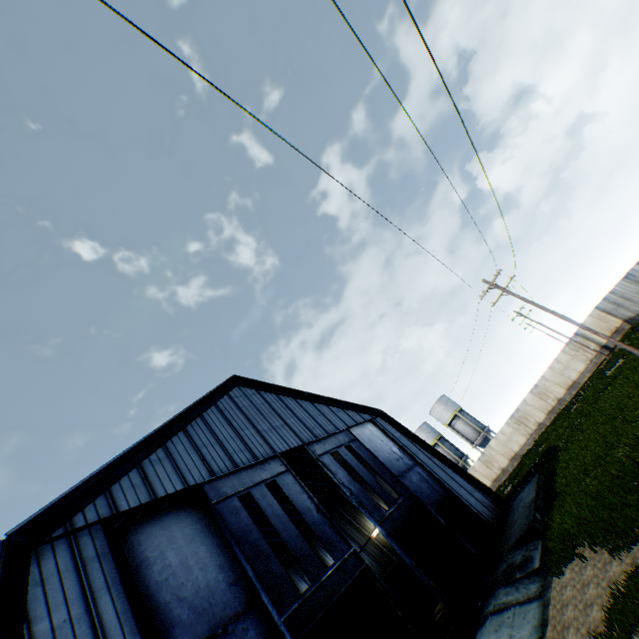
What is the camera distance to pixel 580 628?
8.67m

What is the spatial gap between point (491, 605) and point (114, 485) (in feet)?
51.4

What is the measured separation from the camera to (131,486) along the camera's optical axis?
1169 cm

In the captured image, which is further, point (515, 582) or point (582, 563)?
point (515, 582)

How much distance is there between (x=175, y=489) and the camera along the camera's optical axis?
40.7 feet

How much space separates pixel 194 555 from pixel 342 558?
5786mm

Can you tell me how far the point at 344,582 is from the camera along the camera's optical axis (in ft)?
39.8

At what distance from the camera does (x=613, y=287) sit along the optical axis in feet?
79.0

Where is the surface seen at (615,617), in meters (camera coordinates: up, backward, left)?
(-7.04, -7.54, -6.99)

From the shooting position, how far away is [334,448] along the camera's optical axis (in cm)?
1939

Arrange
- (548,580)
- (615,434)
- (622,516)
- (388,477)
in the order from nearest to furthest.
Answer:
(622,516) < (548,580) < (615,434) < (388,477)

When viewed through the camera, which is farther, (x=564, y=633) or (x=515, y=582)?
(x=515, y=582)

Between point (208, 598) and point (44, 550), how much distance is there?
4964 millimetres

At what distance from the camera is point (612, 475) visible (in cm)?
1277

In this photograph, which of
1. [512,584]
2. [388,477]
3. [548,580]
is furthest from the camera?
[388,477]

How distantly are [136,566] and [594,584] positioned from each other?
45.6 feet

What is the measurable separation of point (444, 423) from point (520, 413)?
13.0 meters

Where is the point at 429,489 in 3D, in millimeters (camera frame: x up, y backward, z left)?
(-10964, -20578, -7106)

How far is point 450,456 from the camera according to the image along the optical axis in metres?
49.7

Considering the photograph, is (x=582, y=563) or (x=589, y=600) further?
(x=582, y=563)

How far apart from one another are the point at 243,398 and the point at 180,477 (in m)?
7.09

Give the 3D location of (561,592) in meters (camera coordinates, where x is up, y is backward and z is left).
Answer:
(-9.19, -10.76, -8.15)

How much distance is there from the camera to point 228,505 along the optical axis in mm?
12672
